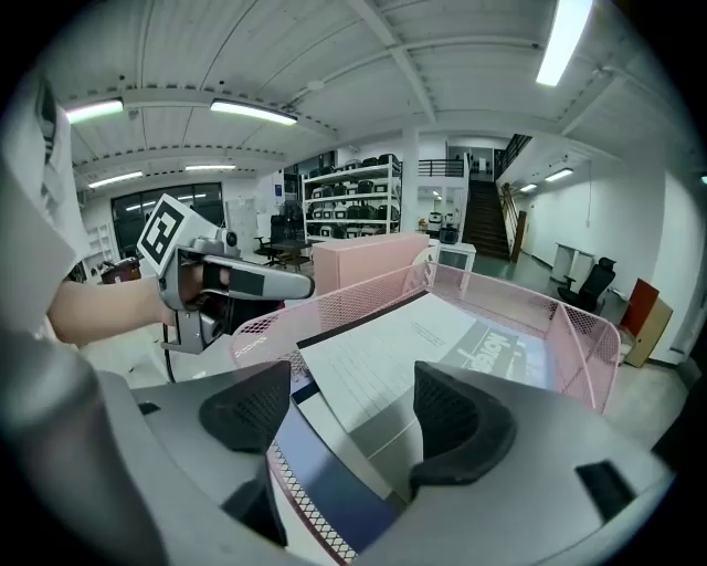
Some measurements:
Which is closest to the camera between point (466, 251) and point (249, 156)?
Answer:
Depth-wise, of point (466, 251) and point (249, 156), the nearer is point (466, 251).
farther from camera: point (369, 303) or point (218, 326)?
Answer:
Between point (369, 303) and point (218, 326), the more distant from the lens is point (369, 303).
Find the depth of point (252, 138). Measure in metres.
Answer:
The camera is separated from point (252, 138) by 2.54 metres.
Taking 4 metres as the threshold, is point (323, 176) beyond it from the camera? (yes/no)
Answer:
No.
